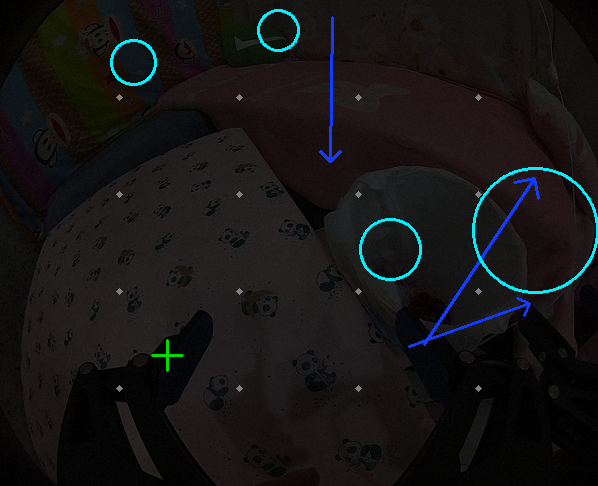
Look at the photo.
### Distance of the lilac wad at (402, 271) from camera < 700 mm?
Yep

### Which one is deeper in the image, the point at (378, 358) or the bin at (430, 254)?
bin at (430, 254)

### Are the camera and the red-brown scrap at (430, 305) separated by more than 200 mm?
Yep

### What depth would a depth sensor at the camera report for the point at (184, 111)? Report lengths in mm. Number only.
661

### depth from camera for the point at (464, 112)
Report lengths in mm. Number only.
381

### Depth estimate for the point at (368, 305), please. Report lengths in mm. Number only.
193

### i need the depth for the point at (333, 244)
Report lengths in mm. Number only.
217

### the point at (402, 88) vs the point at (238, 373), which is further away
point at (402, 88)

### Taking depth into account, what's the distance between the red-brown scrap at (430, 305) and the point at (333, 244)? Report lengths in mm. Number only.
244

